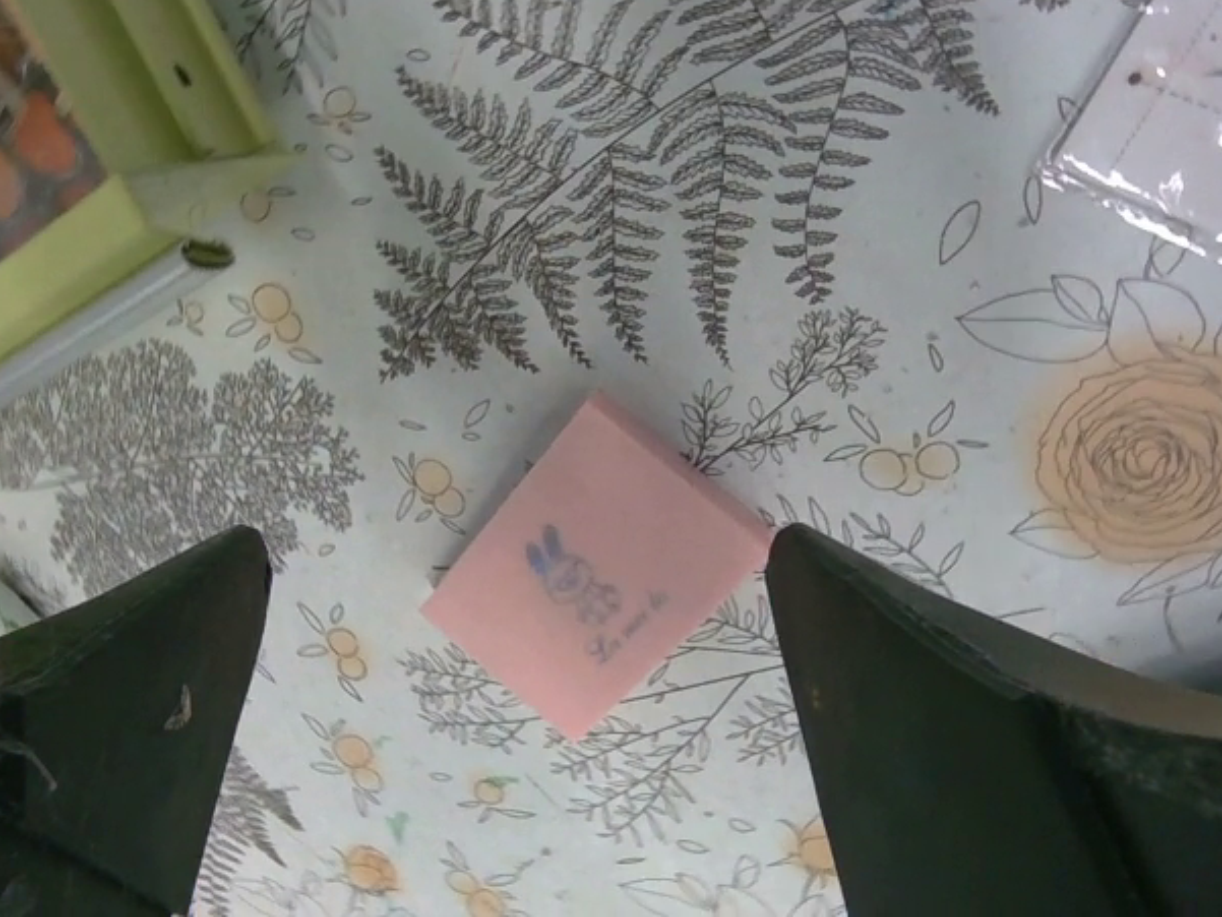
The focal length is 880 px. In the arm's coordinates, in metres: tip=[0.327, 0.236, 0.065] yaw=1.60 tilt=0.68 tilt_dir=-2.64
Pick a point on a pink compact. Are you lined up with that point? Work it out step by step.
Pink compact: at (619, 545)
Spot straight below the gripper: (598, 463)
Error right in the image ≈ 0.005 m
Error up in the image ≈ -0.019 m
Image right, in the arm's axes = (cos(yaw), sin(yaw)) = (cos(1.60), sin(1.60)) = (-0.029, 1.000)
Image up, in the arm's axes = (-sin(yaw), cos(yaw)) = (-1.000, -0.029)
Move = error right · image right + error up · image up = 0.005 · (-0.029, 1.000) + (-0.019) · (-1.000, -0.029) = (0.019, 0.006) m
Goal = tip + move = (0.327, 0.236) + (0.019, 0.006) = (0.346, 0.242) m
Distance to move = √(0.019² + 0.006²) = 0.01992 m
Lined up (within 0.02 m)? 0.01992 < 0.02, so yes
